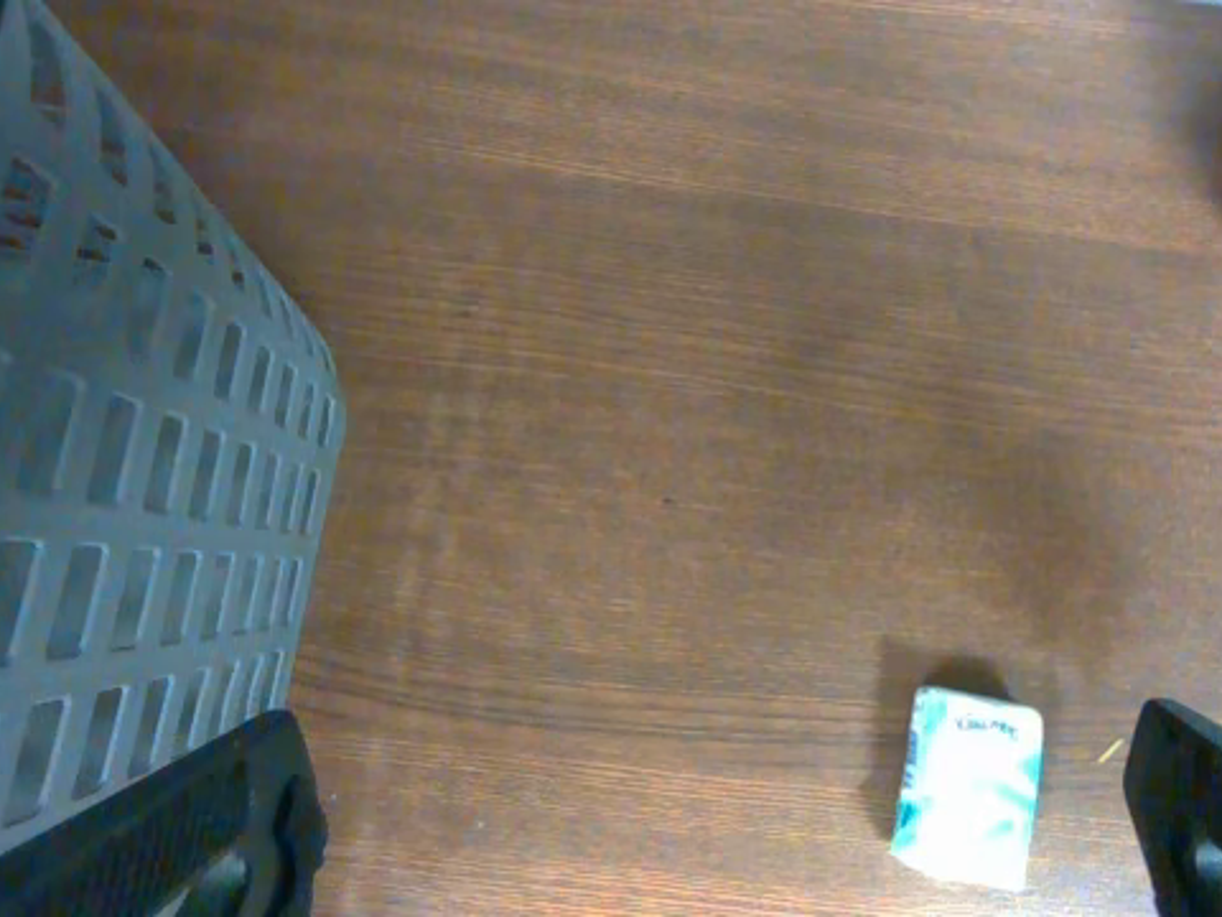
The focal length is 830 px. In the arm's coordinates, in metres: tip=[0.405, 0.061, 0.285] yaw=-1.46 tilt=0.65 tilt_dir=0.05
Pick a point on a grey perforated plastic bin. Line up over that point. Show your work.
Grey perforated plastic bin: pixel (126, 406)
Where the gripper would land: (696, 653)
Offset right in the picture ≈ -0.152 m
Offset up in the picture ≈ 0.068 m
Picture right, in the arm's axes = (cos(yaw), sin(yaw)) = (cos(-1.46), sin(-1.46)) = (0.111, -0.994)
Picture up, in the arm's axes = (-sin(yaw), cos(yaw)) = (0.994, 0.111)
Move = offset right * picture right + offset up * picture up = -0.152 * (0.111, -0.994) + 0.068 * (0.994, 0.111) = (0.051, 0.159) m
New position = tip + move = (0.405, 0.061) + (0.051, 0.159) = (0.456, 0.220) m
Distance to move = sqrt(0.051^2 + 0.159^2) = 0.167 m
Lined up already (within 0.02 m)? 0.167 >= 0.02, so no
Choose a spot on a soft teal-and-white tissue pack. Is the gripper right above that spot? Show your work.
Soft teal-and-white tissue pack: pixel (968, 793)
Where the gripper would land: (696, 653)
Offset right in the picture ≈ 0.115 m
Offset up in the picture ≈ -0.056 m
Picture right, in the arm's axes = (cos(yaw), sin(yaw)) = (cos(-1.46), sin(-1.46)) = (0.111, -0.994)
Picture up, in the arm's axes = (-sin(yaw), cos(yaw)) = (0.994, 0.111)
Move = offset right * picture right + offset up * picture up = 0.115 * (0.111, -0.994) + (-0.056) * (0.994, 0.111) = (-0.043, -0.121) m
New position = tip + move = (0.405, 0.061) + (-0.043, -0.121) = (0.362, -0.060) m
Distance to move = sqrt((-0.043)^2 + (-0.121)^2) = 0.128 m
Lined up (within 0.02 m)? 0.128 >= 0.02, so no
